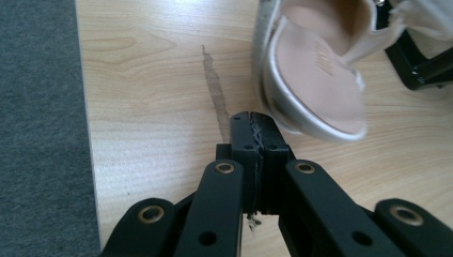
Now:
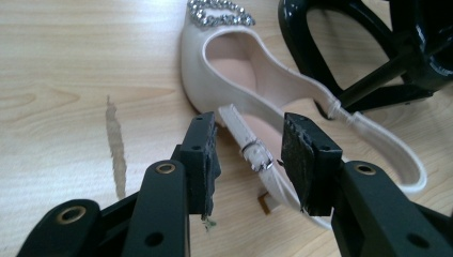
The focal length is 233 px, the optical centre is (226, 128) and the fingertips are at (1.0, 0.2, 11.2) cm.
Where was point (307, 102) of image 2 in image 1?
[387, 68]
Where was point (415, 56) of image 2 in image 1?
out of view
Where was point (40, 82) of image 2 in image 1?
[137, 26]
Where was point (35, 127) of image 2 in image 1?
[139, 72]
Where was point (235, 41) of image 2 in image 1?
out of view
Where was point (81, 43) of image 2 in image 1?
out of view
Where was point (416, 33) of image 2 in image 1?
out of view
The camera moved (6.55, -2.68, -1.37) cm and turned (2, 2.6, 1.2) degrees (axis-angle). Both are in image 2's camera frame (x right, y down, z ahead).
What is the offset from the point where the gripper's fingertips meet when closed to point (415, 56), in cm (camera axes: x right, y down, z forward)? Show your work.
In image 1: out of view, so can't triangulate
Depth by eye ≈ 18.6 cm
Right of the camera = (x - centre x) * depth / focal length = (415 - 226) * 18.6 / 233 = 15.1 cm
Down from the camera = (y - centre y) * depth / focal length = (56 - 128) * 18.6 / 233 = -5.7 cm
Offset = (right, down, depth) - fingertips = (15.1, -5.7, 18.6) - (1.0, 0.2, 11.2) = (14.1, -5.9, 7.4) cm
Would the fingertips close on that exact spot? no
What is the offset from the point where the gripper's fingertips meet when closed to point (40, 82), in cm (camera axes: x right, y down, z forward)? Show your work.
In image 1: (137, 26)
Lens distortion: small
Without the rotation = (137, 26) rotated by (-2, -2.6, -1.2) degrees = (124, 36)
Shift in x = 124 - 40 = 84 px
Pixels from centre = 124 - 226 = -102 px
Depth = (focal length * move right - pixels from centre * move ahead) / shift = (233 * 6.55 - (-102) * (-1.37)) / 84 = (1526.15 - 139.74) / 84 = 1386.41 / 84 = 16.5 cm
Right of the camera ≈ -13.4 cm
Down from the camera ≈ -3.3 cm
Offset = (right, down, depth) - fingertips = (-13.4, -3.3, 16.5) - (1.0, 0.2, 11.2) = (-14.4, -3.5, 5.3) cm
Would the fingertips close on that exact spot? no
